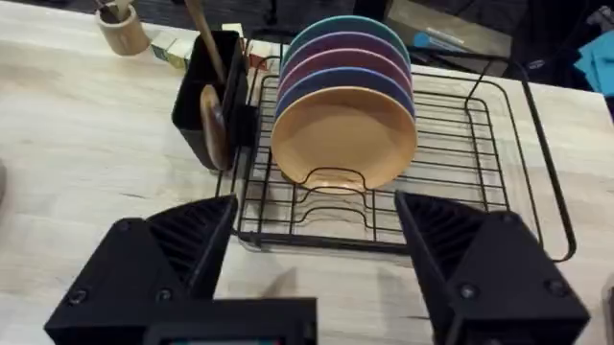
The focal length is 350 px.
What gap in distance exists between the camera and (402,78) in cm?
40.7

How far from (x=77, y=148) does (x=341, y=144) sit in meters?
0.370

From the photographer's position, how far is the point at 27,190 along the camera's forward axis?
1.503 ft

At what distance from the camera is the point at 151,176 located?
483 mm

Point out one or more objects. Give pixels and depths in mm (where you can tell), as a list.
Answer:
- black utensil holder (191,123)
- rack (460,182): 527 mm

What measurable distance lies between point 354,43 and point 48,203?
1.427ft

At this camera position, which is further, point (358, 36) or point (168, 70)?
point (168, 70)

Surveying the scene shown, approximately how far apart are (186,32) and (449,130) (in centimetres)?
47.6

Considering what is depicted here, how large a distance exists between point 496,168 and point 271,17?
5.259 feet

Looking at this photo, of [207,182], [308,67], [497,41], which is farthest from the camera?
[497,41]

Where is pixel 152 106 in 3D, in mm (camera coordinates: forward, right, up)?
(538, -244, 93)

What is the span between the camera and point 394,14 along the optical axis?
1796mm

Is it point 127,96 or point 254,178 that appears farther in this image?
point 127,96

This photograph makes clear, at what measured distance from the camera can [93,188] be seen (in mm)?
468

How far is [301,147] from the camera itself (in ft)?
1.475

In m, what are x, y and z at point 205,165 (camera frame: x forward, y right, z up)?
(0.451, -0.135, 0.003)

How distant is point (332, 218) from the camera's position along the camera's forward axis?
0.481m

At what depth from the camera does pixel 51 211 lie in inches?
17.65
